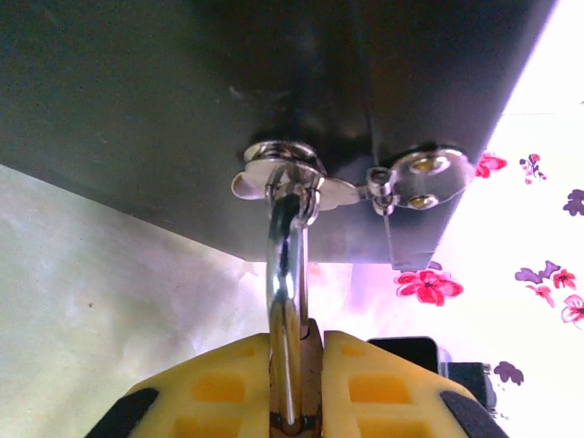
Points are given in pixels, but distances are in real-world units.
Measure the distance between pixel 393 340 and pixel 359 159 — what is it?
15.1 cm

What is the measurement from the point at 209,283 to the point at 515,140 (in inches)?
29.92

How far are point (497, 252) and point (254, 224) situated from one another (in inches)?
26.05

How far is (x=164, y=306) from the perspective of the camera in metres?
0.14

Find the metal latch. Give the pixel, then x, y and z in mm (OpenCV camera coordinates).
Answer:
(292, 169), at (0, -9, 65)

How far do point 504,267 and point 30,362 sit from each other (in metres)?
0.71

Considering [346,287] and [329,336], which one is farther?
[346,287]

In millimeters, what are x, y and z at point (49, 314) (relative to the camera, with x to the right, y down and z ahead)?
(-64, 25, 93)

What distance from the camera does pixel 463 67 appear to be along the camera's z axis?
4.4cm

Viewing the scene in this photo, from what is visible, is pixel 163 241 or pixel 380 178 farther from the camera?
pixel 163 241

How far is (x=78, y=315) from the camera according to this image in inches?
3.99

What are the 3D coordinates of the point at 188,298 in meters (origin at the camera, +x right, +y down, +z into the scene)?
(-0.045, 0.035, 0.154)

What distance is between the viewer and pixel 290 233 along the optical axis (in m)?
0.06

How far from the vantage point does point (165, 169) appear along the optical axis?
81mm

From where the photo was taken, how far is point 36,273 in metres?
0.09

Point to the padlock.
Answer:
(311, 369)

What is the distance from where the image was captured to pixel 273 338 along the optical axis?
0.07 metres

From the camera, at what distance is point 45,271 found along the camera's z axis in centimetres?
9.1

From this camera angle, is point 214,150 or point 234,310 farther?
point 234,310
